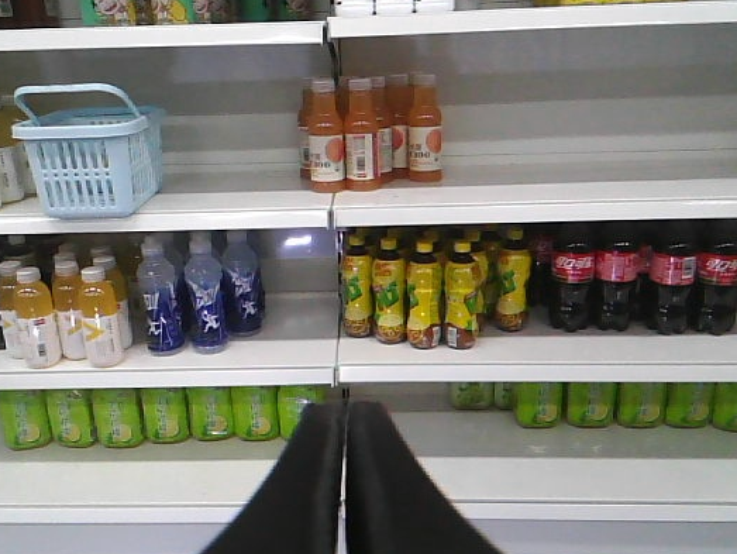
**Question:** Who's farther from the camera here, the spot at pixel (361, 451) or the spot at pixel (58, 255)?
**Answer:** The spot at pixel (58, 255) is more distant.

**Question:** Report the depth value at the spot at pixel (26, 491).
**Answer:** About 1.34 metres from the camera.

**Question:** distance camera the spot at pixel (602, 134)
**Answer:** The camera is 1.46 metres from the spot at pixel (602, 134).

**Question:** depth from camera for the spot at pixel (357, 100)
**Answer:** Roughly 1.24 metres.

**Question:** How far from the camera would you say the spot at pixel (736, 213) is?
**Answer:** Maybe 1.16 metres.

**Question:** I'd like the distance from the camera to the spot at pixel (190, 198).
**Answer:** 1.26 metres from the camera.

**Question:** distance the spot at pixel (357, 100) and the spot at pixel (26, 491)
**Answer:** I get 0.98 metres.

